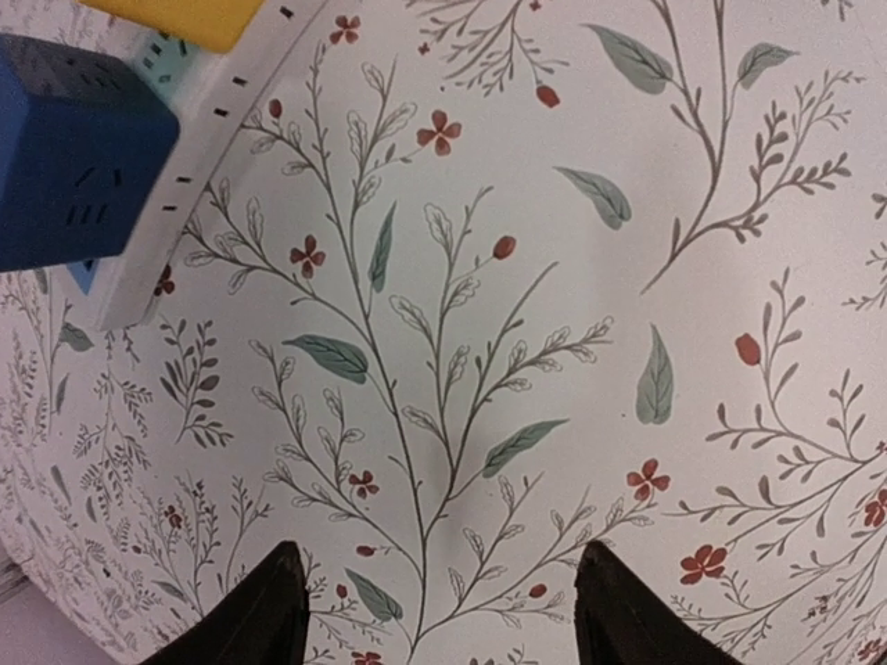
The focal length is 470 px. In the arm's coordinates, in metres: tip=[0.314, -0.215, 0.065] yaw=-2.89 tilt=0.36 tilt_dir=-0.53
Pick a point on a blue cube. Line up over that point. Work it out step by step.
Blue cube: at (88, 135)
Going straight down, the gripper lands at: (492, 447)
Error right in the image ≈ -0.100 m
Error up in the image ≈ 0.102 m
Image right, in the arm's axes = (cos(yaw), sin(yaw)) = (cos(-2.89), sin(-2.89)) = (-0.969, -0.249)
Image up, in the arm's axes = (-sin(yaw), cos(yaw)) = (0.249, -0.969)
Move = error right × image right + error up × image up = -0.100 × (-0.969, -0.249) + 0.102 × (0.249, -0.969) = (0.122, -0.074) m
Goal = tip + move = (0.314, -0.215) + (0.122, -0.074) = (0.436, -0.289) m
Distance to move = √(0.122² + (-0.074)²) = 0.143 m
Lined up to begin with (within 0.02 m)? 0.143 ≥ 0.02, so no
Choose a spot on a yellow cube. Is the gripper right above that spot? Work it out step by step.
Yellow cube: at (211, 24)
Going straight down, the gripper lands at: (492, 447)
Error right in the image ≈ -0.077 m
Error up in the image ≈ 0.137 m
Image right, in the arm's axes = (cos(yaw), sin(yaw)) = (cos(-2.89), sin(-2.89)) = (-0.969, -0.249)
Image up, in the arm's axes = (-sin(yaw), cos(yaw)) = (0.249, -0.969)
Move = error right × image right + error up × image up = -0.077 × (-0.969, -0.249) + 0.137 × (0.249, -0.969) = (0.109, -0.114) m
Goal = tip + move = (0.314, -0.215) + (0.109, -0.114) = (0.423, -0.329) m
Distance to move = √(0.109² + (-0.114)²) = 0.158 m
Lined up (within 0.02 m)? 0.158 ≥ 0.02, so no
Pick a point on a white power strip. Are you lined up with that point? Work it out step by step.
White power strip: at (216, 90)
Going straight down, the gripper lands at: (492, 447)
Error right in the image ≈ -0.089 m
Error up in the image ≈ 0.122 m
Image right, in the arm's axes = (cos(yaw), sin(yaw)) = (cos(-2.89), sin(-2.89)) = (-0.969, -0.249)
Image up, in the arm's axes = (-sin(yaw), cos(yaw)) = (0.249, -0.969)
Move = error right × image right + error up × image up = -0.089 × (-0.969, -0.249) + 0.122 × (0.249, -0.969) = (0.117, -0.096) m
Goal = tip + move = (0.314, -0.215) + (0.117, -0.096) = (0.431, -0.311) m
Distance to move = √(0.117² + (-0.096)²) = 0.151 m
Lined up (within 0.02 m)? 0.151 ≥ 0.02, so no
